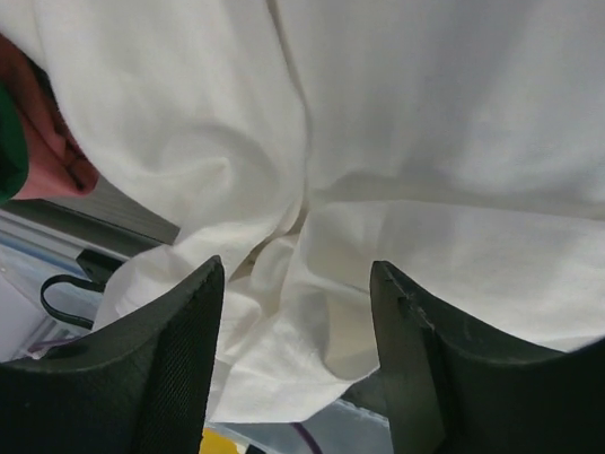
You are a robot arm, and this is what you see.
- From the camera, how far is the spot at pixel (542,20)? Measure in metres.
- About 0.096 metres.
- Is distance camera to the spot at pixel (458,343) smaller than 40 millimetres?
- No.
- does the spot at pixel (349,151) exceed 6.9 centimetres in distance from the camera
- Yes.
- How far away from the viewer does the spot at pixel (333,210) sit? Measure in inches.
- Roughly 6.2 inches from the viewpoint.
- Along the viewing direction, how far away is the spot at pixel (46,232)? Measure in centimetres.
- Approximately 34.7 centimetres.
